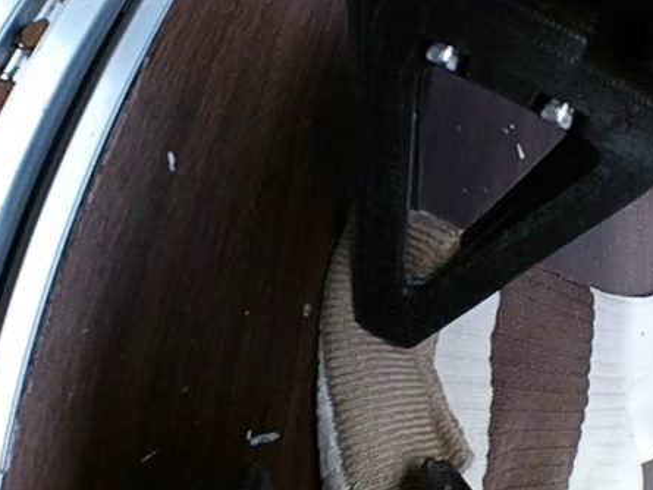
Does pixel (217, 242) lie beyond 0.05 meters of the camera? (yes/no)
Yes.

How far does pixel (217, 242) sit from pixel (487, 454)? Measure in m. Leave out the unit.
0.105

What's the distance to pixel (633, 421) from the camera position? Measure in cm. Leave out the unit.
18.3

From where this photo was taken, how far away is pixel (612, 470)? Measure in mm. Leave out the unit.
163

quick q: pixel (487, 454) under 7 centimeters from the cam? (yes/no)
No.

